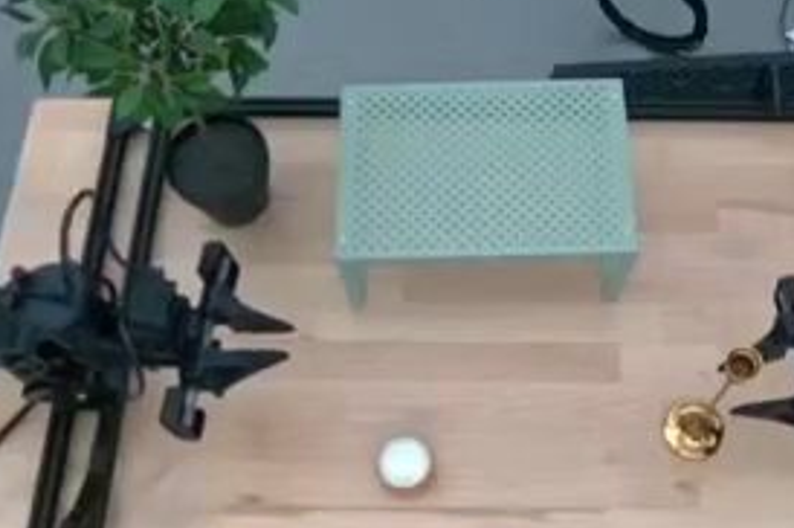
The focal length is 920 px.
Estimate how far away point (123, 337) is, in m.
0.835
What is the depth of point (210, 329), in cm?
85.4
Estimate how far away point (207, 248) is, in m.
0.863
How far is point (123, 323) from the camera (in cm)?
83.9
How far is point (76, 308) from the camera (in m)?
0.776
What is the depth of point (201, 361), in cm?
81.3
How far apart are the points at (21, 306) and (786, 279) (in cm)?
68.8
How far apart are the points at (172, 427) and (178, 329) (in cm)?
9.1
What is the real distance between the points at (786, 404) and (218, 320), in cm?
53.4
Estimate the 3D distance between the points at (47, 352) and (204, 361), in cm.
14.8
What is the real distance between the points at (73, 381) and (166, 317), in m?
0.201
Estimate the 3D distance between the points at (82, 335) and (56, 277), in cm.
5.6
